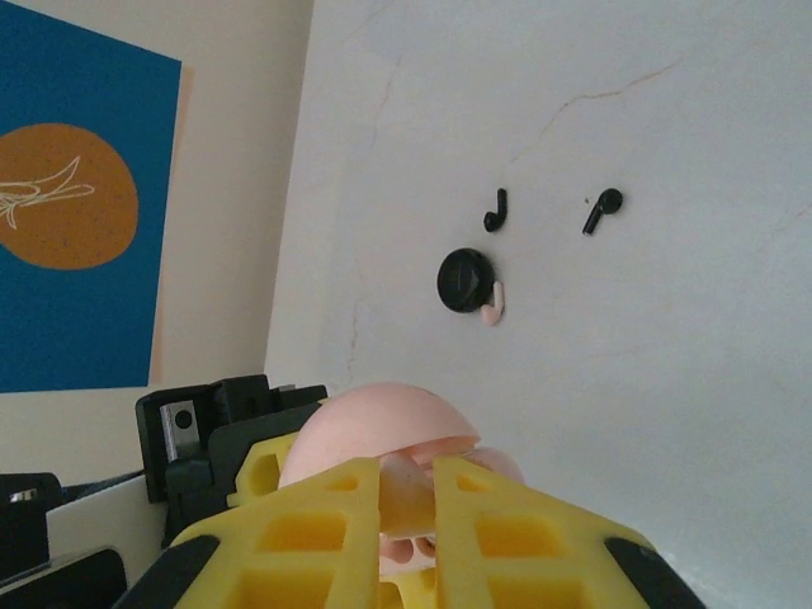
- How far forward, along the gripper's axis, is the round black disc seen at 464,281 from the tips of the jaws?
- 26.8 cm
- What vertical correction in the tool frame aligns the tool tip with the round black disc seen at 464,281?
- Down by 7.6 cm
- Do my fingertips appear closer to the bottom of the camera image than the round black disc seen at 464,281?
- Yes
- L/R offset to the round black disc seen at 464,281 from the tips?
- Right by 4.1 cm
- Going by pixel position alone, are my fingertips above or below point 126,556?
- Above
